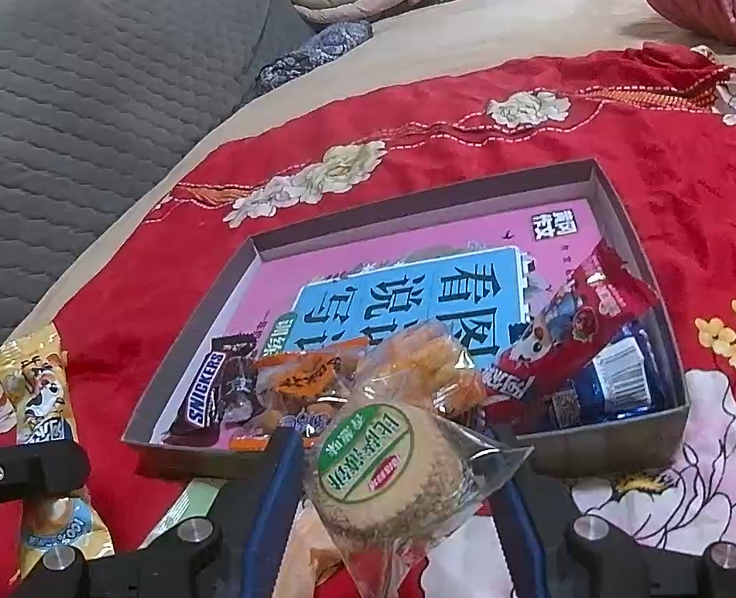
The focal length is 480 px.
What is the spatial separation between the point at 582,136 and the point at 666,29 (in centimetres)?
51.9

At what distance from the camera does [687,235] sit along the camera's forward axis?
0.801ft

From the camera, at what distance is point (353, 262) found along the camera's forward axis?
1.207 feet

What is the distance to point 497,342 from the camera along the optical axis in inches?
9.78

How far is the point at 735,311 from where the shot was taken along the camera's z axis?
0.195 meters

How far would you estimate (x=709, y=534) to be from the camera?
12.4 centimetres

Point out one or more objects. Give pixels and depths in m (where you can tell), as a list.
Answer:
- clear wrapper (393, 475)
- grey padded headboard (14, 99): 0.625 m
- pale orange pack (296, 587): 0.165 m
- shallow grey box lid (617, 222): 0.261 m
- red pack (563, 339): 0.161 m

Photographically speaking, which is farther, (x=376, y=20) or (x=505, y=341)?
(x=376, y=20)

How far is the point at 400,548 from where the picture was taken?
0.091m

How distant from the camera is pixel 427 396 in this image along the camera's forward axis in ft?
0.563

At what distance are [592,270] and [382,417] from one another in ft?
0.336

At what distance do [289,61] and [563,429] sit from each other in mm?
1282

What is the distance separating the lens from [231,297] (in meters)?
0.379

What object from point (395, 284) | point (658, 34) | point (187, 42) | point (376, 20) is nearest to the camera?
point (395, 284)

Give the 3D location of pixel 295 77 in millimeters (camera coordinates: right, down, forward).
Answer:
(-203, -600, 1185)

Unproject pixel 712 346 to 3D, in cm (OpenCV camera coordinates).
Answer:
(16.7, 2.2, 18.6)

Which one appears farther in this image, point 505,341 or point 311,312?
point 311,312

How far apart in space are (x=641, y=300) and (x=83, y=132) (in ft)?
3.120
